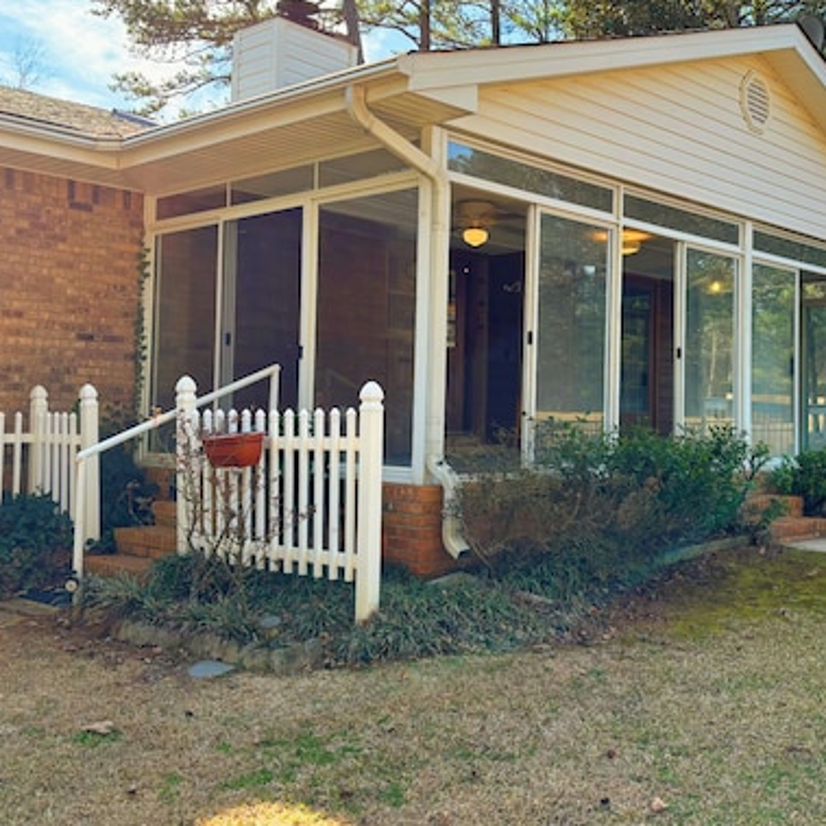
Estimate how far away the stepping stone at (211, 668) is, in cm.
432.4
